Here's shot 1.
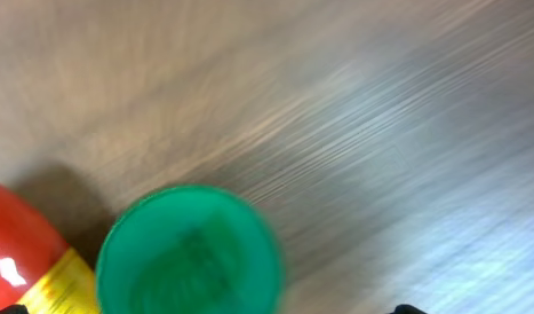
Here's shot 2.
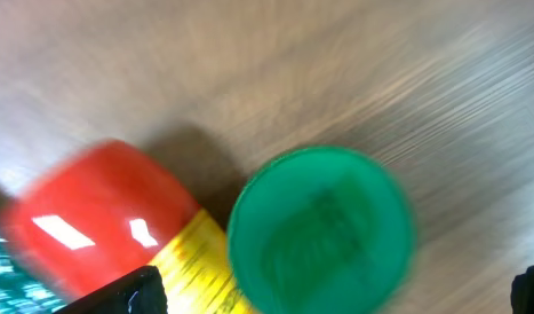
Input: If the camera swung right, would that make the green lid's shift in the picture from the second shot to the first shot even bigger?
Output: yes
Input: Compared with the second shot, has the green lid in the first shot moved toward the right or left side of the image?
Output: left
